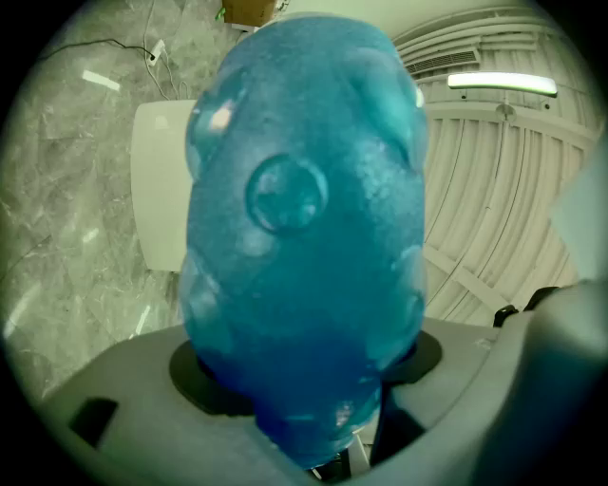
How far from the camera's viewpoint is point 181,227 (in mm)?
909

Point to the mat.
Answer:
(305,237)
